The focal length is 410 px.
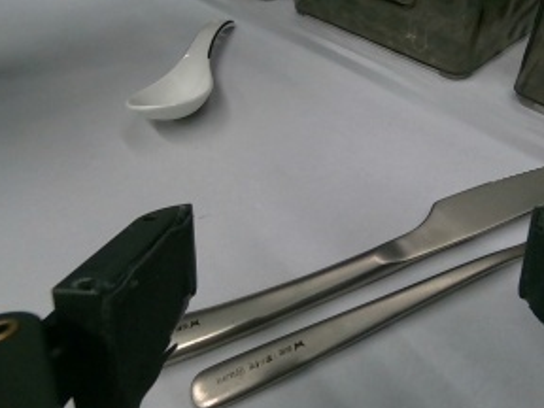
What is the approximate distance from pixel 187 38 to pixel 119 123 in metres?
0.10

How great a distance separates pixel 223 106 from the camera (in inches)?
9.38

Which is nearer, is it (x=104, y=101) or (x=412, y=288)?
(x=412, y=288)

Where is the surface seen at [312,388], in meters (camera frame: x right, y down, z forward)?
(0.013, 0.057, 0.128)

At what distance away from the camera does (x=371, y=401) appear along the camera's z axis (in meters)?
0.12

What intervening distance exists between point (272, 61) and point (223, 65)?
0.107 feet

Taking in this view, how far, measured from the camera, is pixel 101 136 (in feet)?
0.79

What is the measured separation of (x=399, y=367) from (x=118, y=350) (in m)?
0.09

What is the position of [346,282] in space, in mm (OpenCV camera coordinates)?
(27, 28, 147)

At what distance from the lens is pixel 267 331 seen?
0.14 m

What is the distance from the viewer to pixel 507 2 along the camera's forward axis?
19.9 centimetres

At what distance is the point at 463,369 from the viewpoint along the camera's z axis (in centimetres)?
12.1

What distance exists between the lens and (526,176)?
159 millimetres

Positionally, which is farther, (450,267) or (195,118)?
(195,118)

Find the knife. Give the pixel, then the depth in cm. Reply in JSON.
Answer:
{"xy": [408, 242], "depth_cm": 15.2}

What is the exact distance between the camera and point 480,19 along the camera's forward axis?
19.3 centimetres

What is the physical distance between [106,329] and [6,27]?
0.40 m
